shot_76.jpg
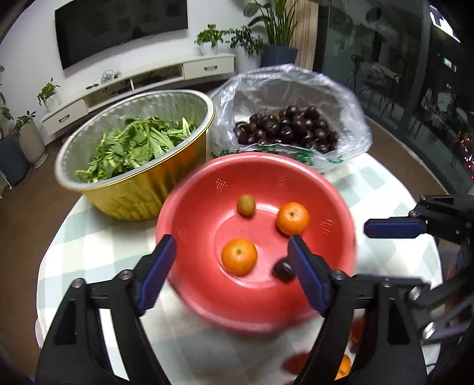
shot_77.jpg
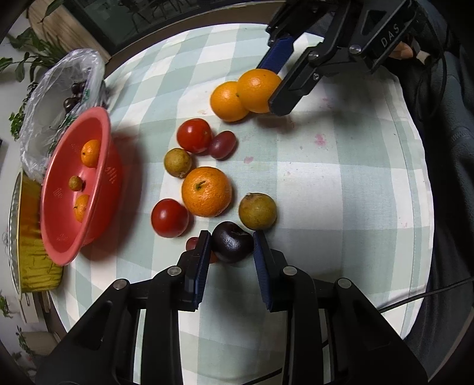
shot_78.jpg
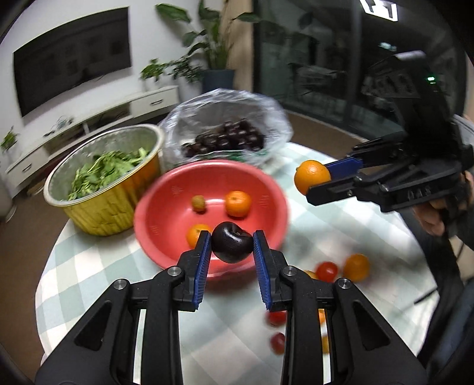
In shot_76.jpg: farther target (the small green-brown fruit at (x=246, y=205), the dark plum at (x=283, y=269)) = The small green-brown fruit
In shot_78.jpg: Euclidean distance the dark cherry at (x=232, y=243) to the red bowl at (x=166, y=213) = 17.8 cm
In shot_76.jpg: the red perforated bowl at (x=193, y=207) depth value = 19.9 cm
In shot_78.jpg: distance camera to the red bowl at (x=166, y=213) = 26.4 cm
